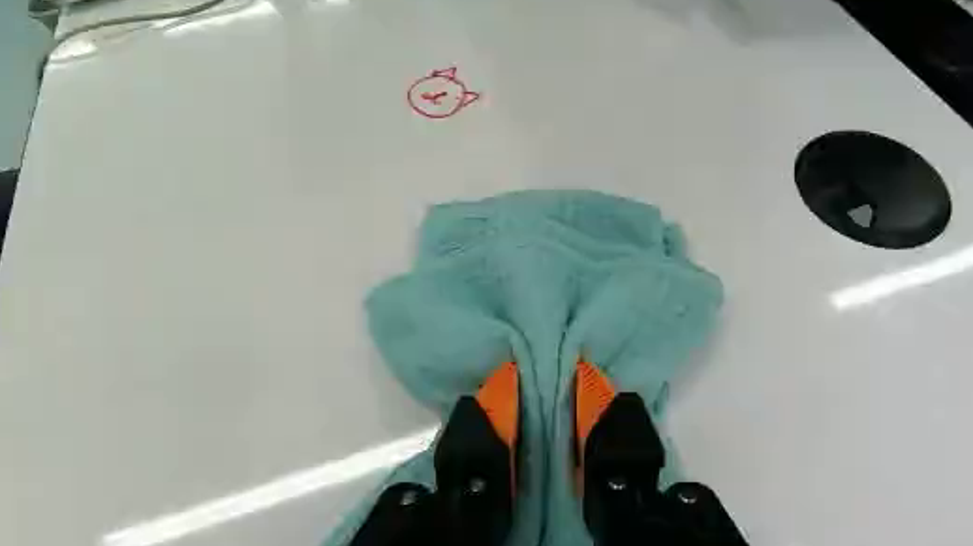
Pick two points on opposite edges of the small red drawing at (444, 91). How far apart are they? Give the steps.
Physical size ≈ 4.1 cm
Edges: (413, 111), (461, 81)
Size in pixels = √((461 − 413)² + (111 − 81)²) = 57 px
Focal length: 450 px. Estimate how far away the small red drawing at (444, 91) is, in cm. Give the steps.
Depth = focal length × physical size / size in pixels = 450 × 4.1 / 57 = 32.4 cm
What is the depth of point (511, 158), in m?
0.282
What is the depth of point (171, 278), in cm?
24.4
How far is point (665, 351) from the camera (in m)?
0.215
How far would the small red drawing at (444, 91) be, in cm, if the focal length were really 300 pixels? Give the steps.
Depth = focal length × physical size / size in pixels = 300 × 4.1 / 57 = 21.6 cm
